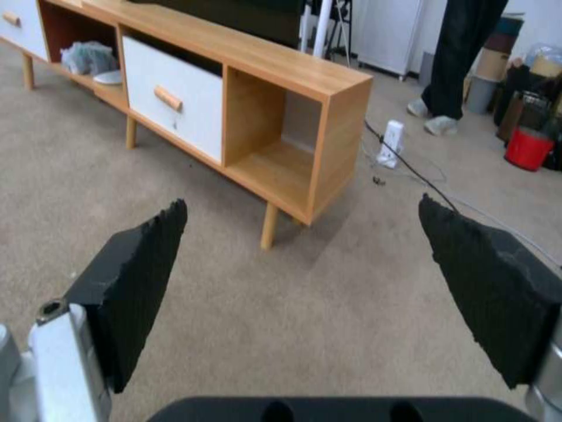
Guess how far the point at (452, 378) is from the lens.
[A] 114 centimetres [B] 65 centimetres [C] 37 centimetres
Answer:
B
How much further away from here is the point at (428, 63) than the point at (69, 270)?
[A] 235 centimetres [B] 436 centimetres [C] 807 centimetres
Answer:
A
Looking at this photo, what's the depth of the point at (522, 105)?
[A] 41 centimetres [B] 19 centimetres [C] 193 centimetres [D] 89 centimetres
Answer:
C
Please compute the straight-line distance between the point at (452, 378) and the point at (69, 270).
[A] 94 centimetres [B] 66 centimetres
Answer:
A
Now find how far the point at (401, 205) is from the point at (428, 63).
[A] 247 centimetres [B] 362 centimetres
Answer:
A
